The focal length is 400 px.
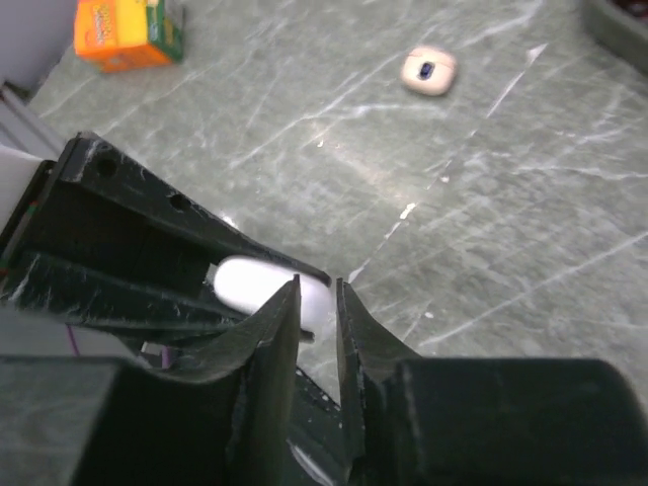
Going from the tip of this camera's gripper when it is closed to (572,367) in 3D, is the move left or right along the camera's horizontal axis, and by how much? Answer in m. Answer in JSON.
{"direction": "right", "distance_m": 0.026}

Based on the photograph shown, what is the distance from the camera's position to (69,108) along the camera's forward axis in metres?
0.531

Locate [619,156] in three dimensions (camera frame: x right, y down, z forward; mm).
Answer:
(282, -83, 386)

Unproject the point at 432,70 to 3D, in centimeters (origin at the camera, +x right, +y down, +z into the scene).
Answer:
(10.5, -17.6, 40.8)

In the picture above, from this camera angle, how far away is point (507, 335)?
0.391 metres

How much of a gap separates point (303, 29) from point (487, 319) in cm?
38.7

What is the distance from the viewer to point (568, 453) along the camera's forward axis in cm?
2.9

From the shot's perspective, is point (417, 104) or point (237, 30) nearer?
point (417, 104)

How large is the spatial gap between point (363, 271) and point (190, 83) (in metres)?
0.319

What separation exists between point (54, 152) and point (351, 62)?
41.1 centimetres

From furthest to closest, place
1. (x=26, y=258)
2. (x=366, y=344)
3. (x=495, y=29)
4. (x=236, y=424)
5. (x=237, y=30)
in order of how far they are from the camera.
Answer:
(x=237, y=30) → (x=495, y=29) → (x=26, y=258) → (x=366, y=344) → (x=236, y=424)

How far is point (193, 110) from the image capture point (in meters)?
0.490

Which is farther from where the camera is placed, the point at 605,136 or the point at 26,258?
the point at 605,136

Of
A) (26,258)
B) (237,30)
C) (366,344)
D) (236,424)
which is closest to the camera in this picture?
(236,424)

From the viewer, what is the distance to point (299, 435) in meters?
0.421

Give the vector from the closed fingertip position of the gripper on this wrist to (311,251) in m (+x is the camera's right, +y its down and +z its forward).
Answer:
(-0.017, -0.006, 0.292)

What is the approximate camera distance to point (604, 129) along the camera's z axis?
391 mm

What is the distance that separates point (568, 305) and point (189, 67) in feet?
1.667

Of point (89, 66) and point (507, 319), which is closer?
point (507, 319)

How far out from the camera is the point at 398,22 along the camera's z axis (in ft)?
1.463

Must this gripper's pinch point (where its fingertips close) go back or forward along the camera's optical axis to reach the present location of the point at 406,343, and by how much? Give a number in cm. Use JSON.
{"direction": "forward", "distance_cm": 26.1}

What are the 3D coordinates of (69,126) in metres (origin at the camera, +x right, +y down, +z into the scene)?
(-0.351, -0.154, 0.528)

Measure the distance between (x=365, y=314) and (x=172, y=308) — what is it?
0.101m

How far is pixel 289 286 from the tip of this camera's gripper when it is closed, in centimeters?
1.4

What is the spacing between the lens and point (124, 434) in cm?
3.8

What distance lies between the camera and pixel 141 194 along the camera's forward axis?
0.554 feet

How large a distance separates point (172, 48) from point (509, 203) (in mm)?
431
